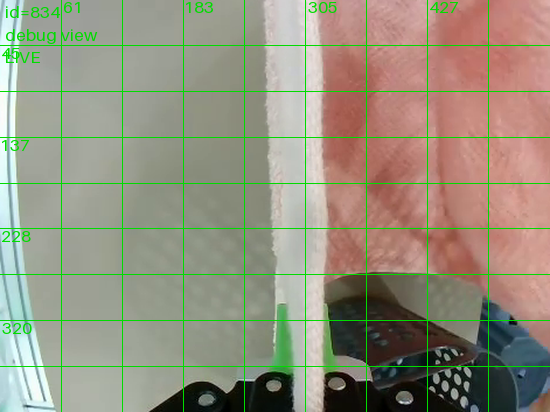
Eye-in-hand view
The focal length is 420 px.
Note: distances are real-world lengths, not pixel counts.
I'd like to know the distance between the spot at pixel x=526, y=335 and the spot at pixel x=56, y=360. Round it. approx. 125 centimetres
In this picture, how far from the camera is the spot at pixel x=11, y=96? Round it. approx. 55 centimetres
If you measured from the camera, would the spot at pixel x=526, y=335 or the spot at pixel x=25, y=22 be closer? the spot at pixel x=25, y=22
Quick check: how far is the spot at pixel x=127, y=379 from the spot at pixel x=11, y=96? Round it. approx. 46 centimetres
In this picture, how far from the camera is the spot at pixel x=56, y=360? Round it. approx. 47 centimetres
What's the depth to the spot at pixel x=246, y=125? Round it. approx. 46 centimetres
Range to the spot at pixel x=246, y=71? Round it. approx. 46 centimetres
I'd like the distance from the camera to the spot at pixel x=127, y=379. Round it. approx. 49 centimetres
